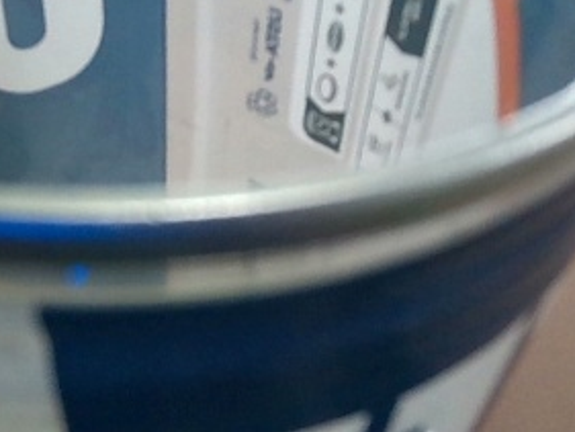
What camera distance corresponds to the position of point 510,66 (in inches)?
5.51

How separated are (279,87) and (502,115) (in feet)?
0.158

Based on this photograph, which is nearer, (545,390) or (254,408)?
(254,408)

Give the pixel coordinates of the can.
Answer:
(168,261)

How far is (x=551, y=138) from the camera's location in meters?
0.097

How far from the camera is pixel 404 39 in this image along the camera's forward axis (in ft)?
0.500

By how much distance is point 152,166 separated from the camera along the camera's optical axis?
177mm

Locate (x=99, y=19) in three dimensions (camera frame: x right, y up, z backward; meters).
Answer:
(-0.039, 0.040, -0.161)

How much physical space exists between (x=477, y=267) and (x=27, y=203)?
0.176 ft

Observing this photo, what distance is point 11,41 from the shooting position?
0.504ft

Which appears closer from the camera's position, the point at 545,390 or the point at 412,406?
the point at 412,406

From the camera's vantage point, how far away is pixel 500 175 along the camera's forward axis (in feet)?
0.303

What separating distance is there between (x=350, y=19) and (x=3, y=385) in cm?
10.3

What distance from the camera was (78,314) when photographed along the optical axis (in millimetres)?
77

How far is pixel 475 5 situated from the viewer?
14.3 centimetres

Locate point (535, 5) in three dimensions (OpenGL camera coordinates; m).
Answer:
(0.040, 0.035, -0.136)

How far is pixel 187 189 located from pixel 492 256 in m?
0.097

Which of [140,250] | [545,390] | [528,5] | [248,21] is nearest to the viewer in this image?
[140,250]
